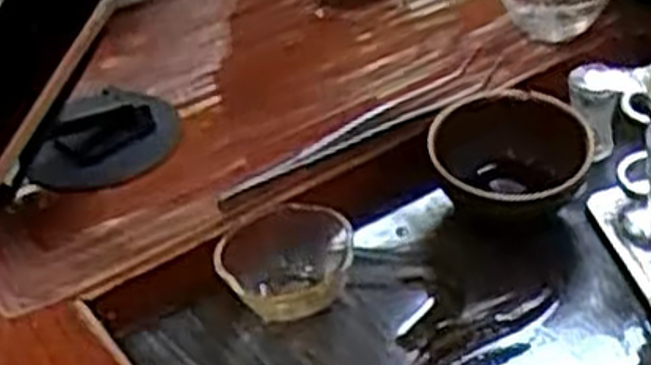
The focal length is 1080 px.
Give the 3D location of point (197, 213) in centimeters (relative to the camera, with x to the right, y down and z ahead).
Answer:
(-6.7, 1.6, 57.7)

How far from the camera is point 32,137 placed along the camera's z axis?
1.982ft

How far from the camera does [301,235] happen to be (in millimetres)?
575

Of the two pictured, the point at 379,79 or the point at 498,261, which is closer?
the point at 498,261

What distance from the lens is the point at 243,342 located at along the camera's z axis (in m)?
0.549

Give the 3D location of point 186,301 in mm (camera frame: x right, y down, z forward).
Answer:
(-71, 61, 566)

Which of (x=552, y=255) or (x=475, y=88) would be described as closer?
(x=552, y=255)

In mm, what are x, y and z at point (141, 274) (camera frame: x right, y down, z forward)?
(-96, 48, 576)

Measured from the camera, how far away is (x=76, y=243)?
0.585 meters

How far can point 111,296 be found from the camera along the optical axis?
55.9 cm

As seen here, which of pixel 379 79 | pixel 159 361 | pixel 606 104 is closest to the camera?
pixel 159 361

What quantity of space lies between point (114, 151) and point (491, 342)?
0.247 metres

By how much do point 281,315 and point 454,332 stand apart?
0.291 feet

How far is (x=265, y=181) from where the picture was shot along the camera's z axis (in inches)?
23.29

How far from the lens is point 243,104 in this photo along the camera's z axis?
661 mm

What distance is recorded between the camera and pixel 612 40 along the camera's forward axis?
2.314ft

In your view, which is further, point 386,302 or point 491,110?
point 491,110

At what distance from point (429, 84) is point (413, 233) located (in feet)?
0.311

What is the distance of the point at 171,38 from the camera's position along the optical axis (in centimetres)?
78.2

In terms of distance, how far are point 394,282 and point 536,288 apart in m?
0.075

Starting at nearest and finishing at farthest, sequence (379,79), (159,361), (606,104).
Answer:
(159,361) < (606,104) < (379,79)

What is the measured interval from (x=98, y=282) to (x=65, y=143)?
99 mm
